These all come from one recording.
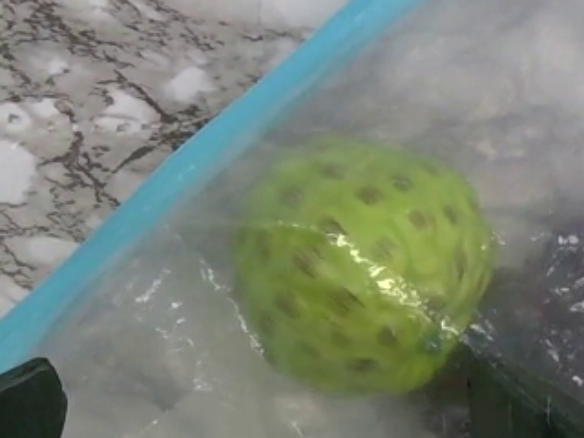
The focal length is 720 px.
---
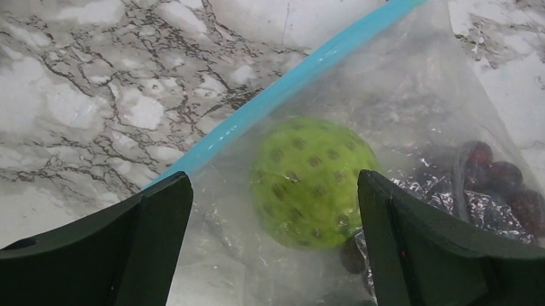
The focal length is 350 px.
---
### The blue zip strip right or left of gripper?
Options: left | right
right

